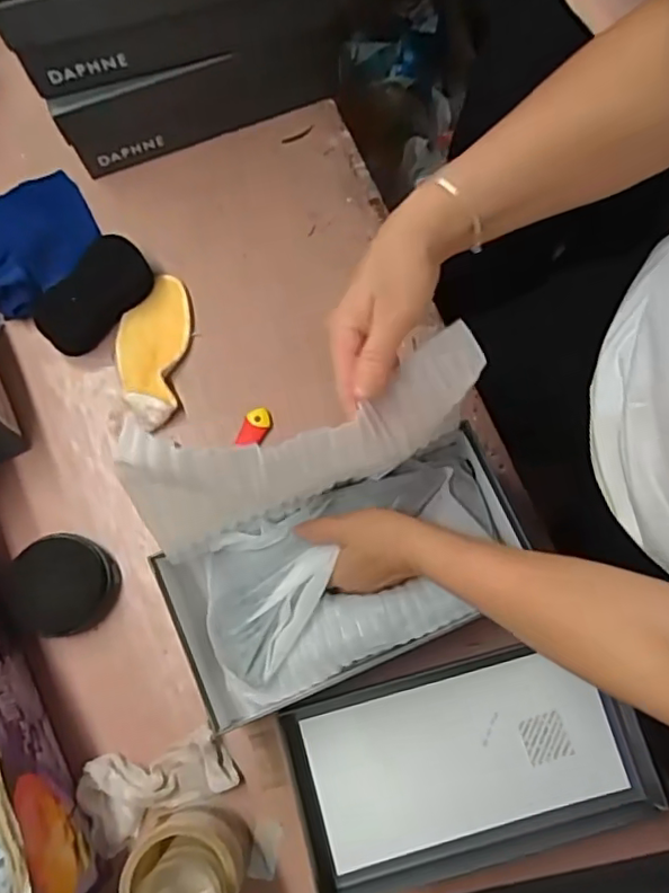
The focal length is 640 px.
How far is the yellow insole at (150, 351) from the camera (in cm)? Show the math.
Edge pixels: (168, 274), (141, 422)
Real span ≈ 15.2 cm
Span in pixels = √((168 - 141)² + (422 - 274)²) = 150 px
Distance from the camera = focal length · real span / span in pixels = 640 · 15.2 / 150 = 64.9 cm
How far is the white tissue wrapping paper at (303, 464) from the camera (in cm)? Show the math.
Edge pixels: (113, 464), (485, 362)
Real span ≈ 28.0 cm
Span in pixels = √((485 - 113)² + (464 - 362)²) = 386 px
Distance from the camera = focal length · real span / span in pixels = 640 · 28.0 / 386 = 46.4 cm
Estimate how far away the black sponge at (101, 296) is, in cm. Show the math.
Edge pixels: (48, 341), (139, 250)
Real span ≈ 13.1 cm
Span in pixels = √((139 - 48)² + (341 - 250)²) = 129 px
Distance from the camera = focal length · real span / span in pixels = 640 · 13.1 / 129 = 65.0 cm
